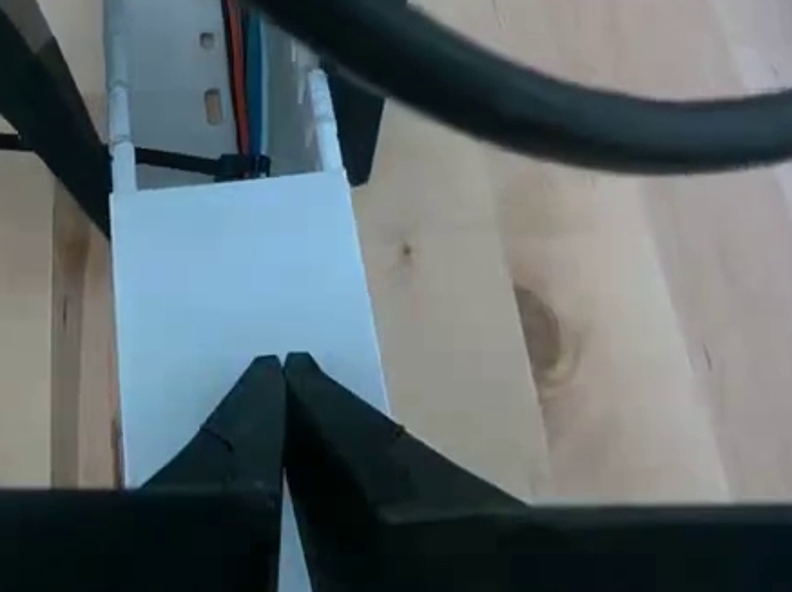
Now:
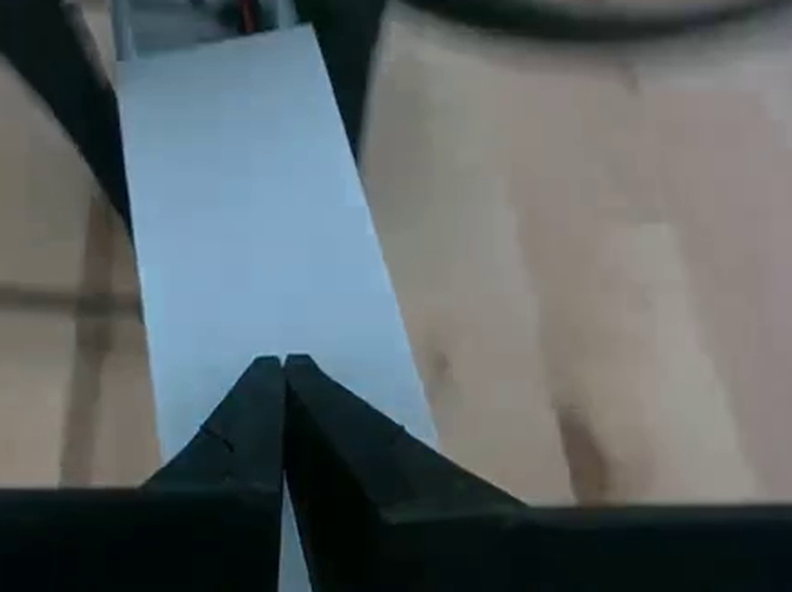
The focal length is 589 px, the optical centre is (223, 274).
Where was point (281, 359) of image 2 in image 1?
on the gripper
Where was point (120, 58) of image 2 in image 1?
moved
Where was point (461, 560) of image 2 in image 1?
on the gripper
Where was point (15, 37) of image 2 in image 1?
moved
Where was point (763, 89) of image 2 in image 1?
out of view
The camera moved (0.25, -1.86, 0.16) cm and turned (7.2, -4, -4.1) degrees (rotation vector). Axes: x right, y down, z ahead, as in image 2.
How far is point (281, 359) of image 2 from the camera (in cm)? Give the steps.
Match in image 1: it moves with the camera, so can't triangulate
Estimated depth ≈ 10.7 cm
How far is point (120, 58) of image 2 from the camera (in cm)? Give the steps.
Match in image 1: it moved, so can't triangulate
Estimated depth ≈ 13.6 cm
